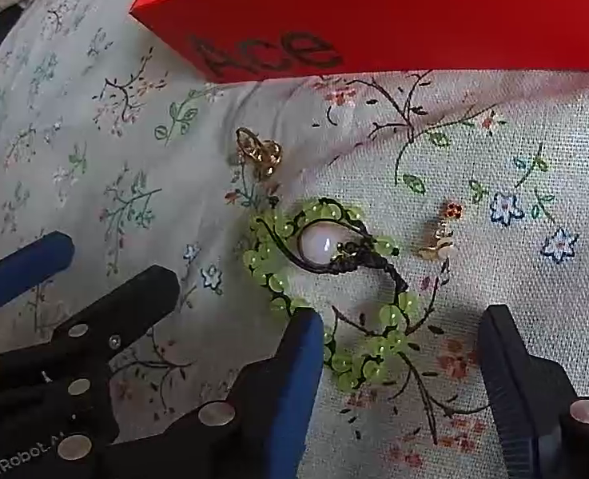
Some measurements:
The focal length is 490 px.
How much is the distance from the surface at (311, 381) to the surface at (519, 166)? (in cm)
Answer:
7.6
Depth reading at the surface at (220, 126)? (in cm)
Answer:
20.2
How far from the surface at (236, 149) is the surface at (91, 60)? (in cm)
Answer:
18.6
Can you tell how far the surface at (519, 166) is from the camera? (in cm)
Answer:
11.9
